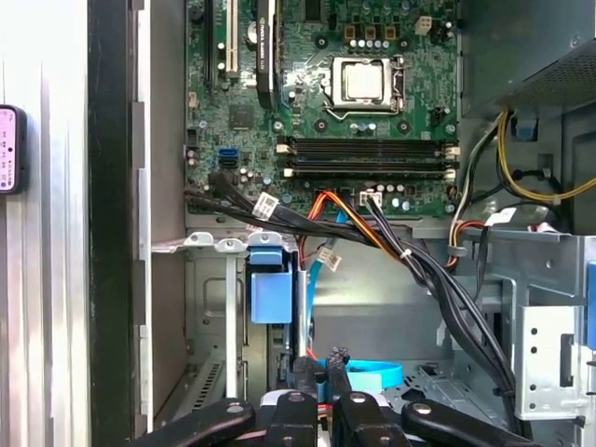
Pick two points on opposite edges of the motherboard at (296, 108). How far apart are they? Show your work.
True size ≈ 24.4 cm
Endpoints: (187, 108), (456, 108)
Apparent size = 456 - 187 = 269 px
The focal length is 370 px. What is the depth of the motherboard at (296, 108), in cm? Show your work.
Distance = focal length × true size / apparent size = 370 × 24.4 / 269 = 33.6 cm
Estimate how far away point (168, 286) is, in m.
0.29
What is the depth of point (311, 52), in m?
0.33
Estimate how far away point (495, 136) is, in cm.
34.0
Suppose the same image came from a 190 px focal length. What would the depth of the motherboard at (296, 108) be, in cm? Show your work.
Distance = focal length × true size / apparent size = 190 × 24.4 / 269 = 17.2 cm
